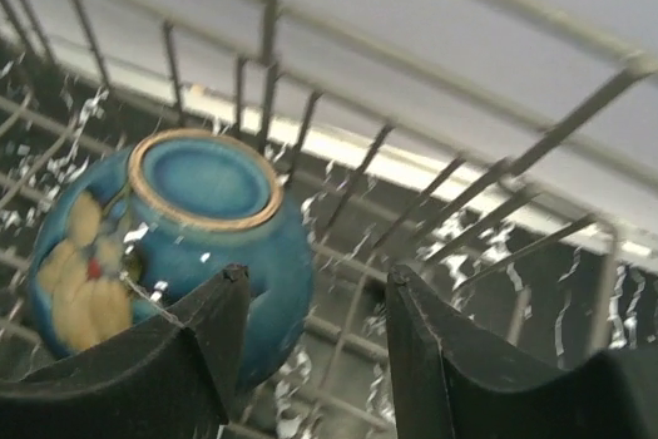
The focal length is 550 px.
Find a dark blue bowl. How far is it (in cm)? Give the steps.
Location: (176, 210)
Edge pixels: (42, 228), (312, 274)
Size in pixels = sqrt((312 - 42)**2 + (274 - 228)**2) = 274 px
Real size ~ 10.7 cm
Depth = focal length * real size / size in pixels = 550 * 10.7 / 274 = 21.5 cm
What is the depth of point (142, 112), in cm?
35.4
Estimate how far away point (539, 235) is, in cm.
38.9
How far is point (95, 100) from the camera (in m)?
0.35
